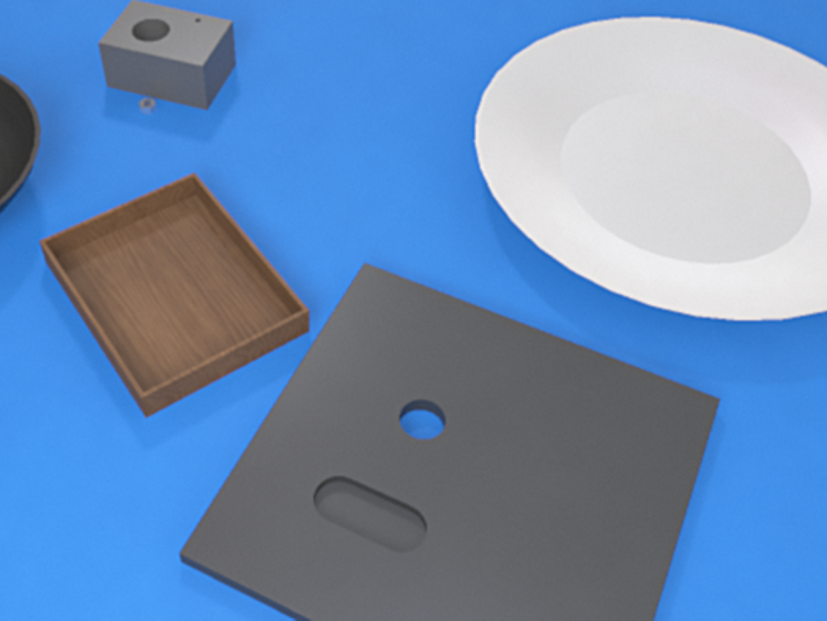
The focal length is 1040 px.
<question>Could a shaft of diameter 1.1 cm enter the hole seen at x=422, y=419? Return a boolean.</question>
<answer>True</answer>
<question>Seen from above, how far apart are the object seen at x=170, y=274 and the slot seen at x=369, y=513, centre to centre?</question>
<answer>16.7 cm.</answer>
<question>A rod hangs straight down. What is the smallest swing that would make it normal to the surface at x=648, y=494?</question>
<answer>0°.</answer>
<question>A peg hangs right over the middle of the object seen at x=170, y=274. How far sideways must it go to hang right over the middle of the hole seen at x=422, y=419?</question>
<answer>15.3 cm.</answer>
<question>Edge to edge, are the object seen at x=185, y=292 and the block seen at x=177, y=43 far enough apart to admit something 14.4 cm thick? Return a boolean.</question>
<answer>False</answer>
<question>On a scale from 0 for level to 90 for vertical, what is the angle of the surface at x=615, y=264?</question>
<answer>22°.</answer>
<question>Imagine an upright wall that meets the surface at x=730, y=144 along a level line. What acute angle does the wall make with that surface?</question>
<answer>90°.</answer>
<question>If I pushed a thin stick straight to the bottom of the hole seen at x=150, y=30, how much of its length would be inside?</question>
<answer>1.5 cm.</answer>
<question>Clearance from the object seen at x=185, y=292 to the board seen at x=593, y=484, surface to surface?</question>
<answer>0.8 cm.</answer>
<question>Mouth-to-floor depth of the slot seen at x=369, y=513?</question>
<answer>0.5 cm.</answer>
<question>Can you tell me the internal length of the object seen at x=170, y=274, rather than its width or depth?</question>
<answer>11.7 cm.</answer>
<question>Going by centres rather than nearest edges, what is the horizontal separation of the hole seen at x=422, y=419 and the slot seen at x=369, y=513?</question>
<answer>5.6 cm.</answer>
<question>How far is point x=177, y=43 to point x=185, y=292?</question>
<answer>17.7 cm.</answer>
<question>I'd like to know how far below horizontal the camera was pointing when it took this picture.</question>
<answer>52°.</answer>
